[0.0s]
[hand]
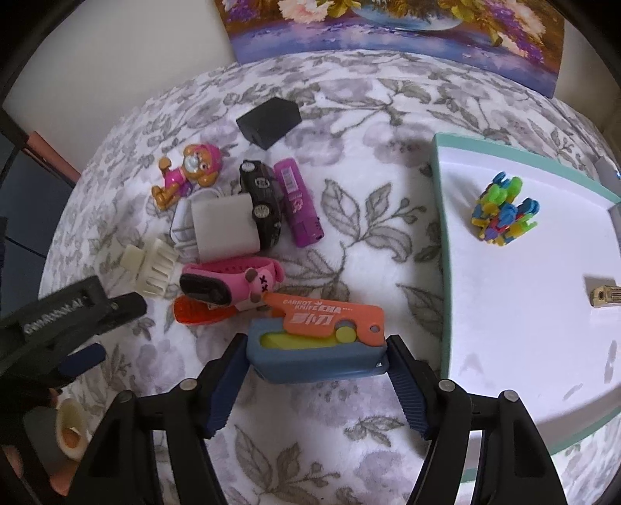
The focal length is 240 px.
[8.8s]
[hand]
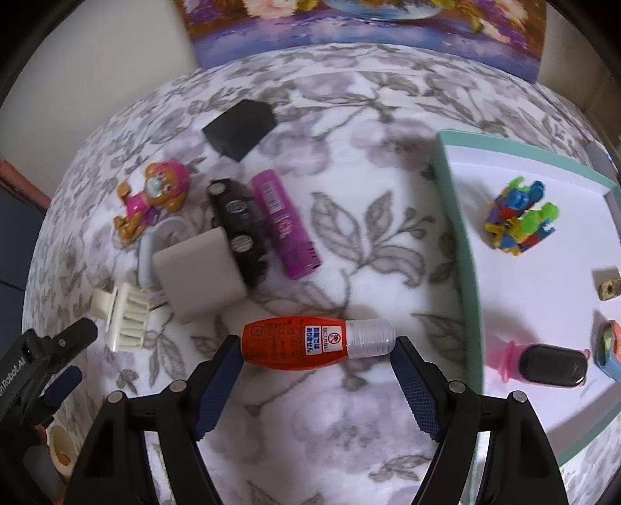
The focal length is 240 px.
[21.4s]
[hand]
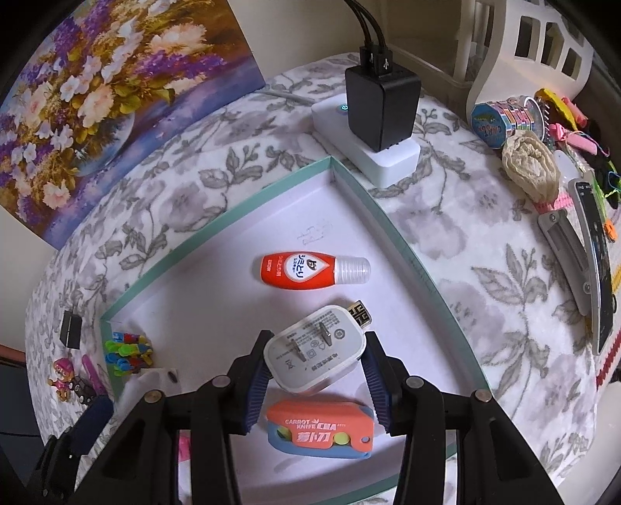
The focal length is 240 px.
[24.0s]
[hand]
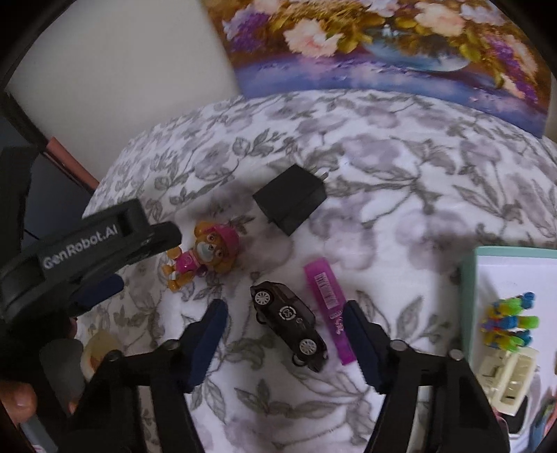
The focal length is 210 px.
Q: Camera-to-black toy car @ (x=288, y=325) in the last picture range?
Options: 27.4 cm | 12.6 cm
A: 12.6 cm
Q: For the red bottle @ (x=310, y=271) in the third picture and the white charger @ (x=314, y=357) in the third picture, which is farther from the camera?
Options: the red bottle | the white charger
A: the red bottle
